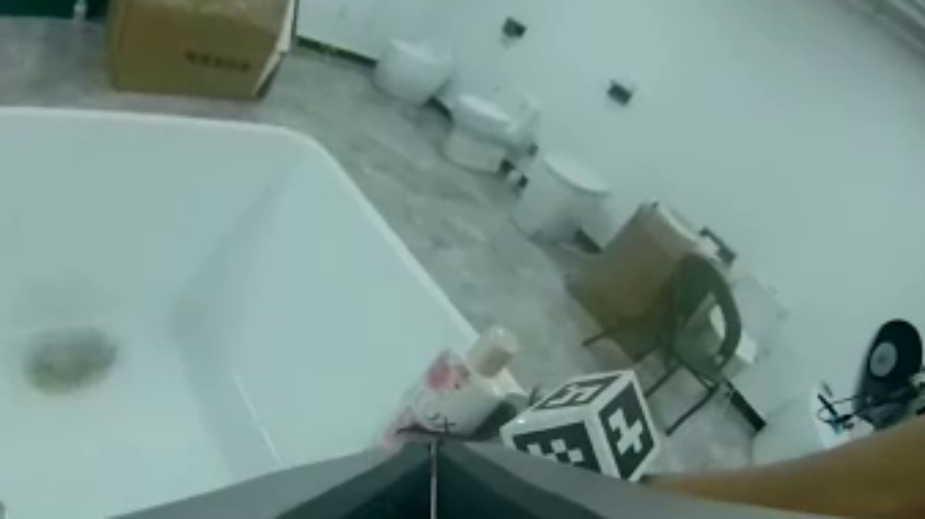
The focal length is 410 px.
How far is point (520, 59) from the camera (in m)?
3.37
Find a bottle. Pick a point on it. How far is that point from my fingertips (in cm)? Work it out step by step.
Where the fingertips would meet: at (449, 431), depth ≈ 11.0 cm
Bottle: at (457, 388), depth ≈ 31.6 cm
Ahead = object depth − fingertip depth = 31.6 − 11.0 = 20.6 cm
Right of the fingertips ≈ 2.0 cm
Down from the fingertips ≈ 6.3 cm
Total distance = √(ahead² + right² + down²) = √(20.6² + 2.0² + 6.3²) = 21.6 cm
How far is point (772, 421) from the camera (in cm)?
205.2
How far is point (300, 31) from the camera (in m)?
3.43
